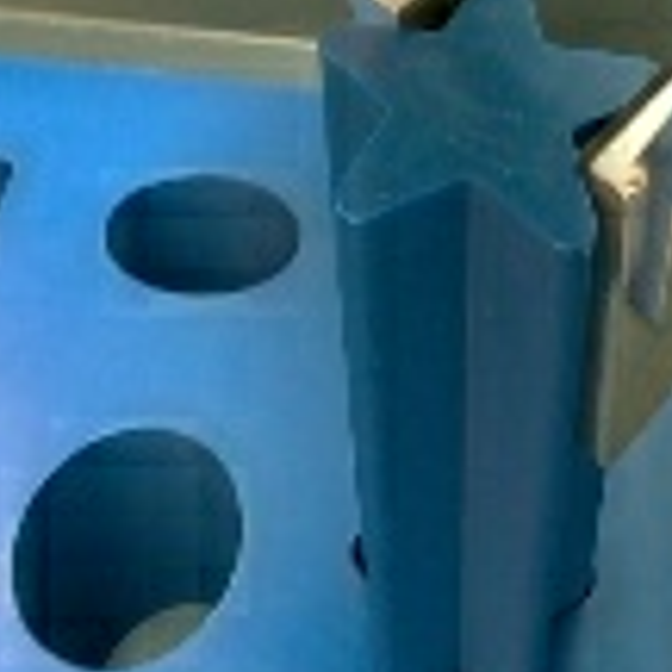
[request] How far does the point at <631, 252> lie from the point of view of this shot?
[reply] approximately 107 millimeters
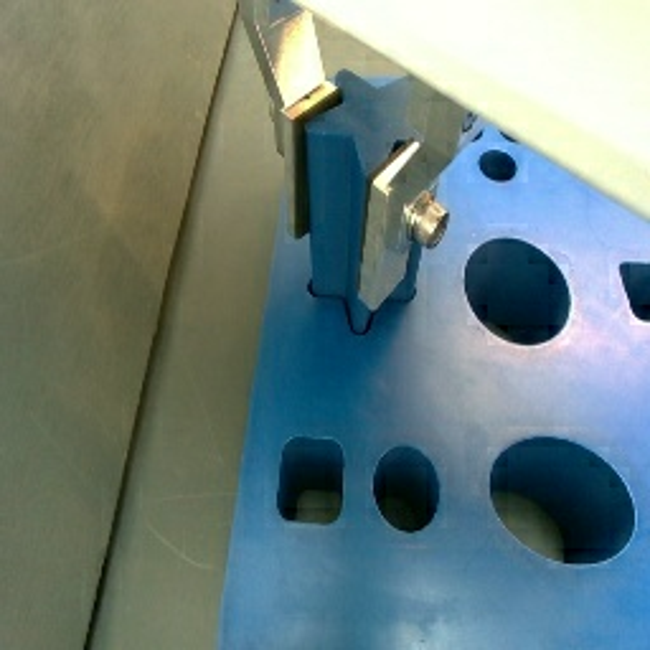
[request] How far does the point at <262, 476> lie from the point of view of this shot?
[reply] approximately 143 millimeters
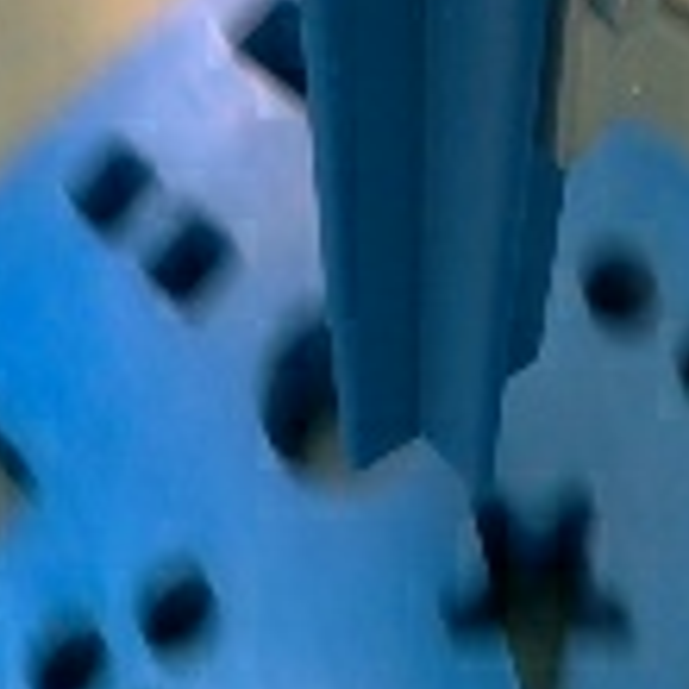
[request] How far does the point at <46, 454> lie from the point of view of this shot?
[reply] approximately 268 millimeters
